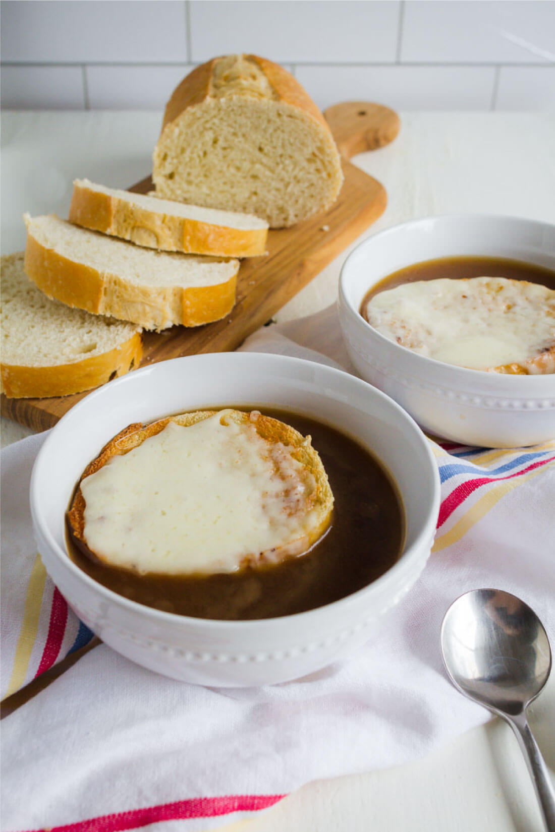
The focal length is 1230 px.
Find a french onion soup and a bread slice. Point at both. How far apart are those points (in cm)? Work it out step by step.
French onion soup: pixel (234, 515), depth ≈ 47.4 cm
Bread slice: pixel (200, 503), depth ≈ 47.6 cm
Gap in the image plane ≈ 1.4 cm
Depth gap = 47.6 − 47.4 = 0.2 cm
Total distance = √(gap in the image plane² + depth gap²) = √(1.4² + 0.2²) = 1.4 cm
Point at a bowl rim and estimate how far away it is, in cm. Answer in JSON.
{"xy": [232, 624], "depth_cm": 41.1}
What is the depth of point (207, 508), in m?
0.475
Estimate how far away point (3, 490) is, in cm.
54.9
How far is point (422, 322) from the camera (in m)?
0.595
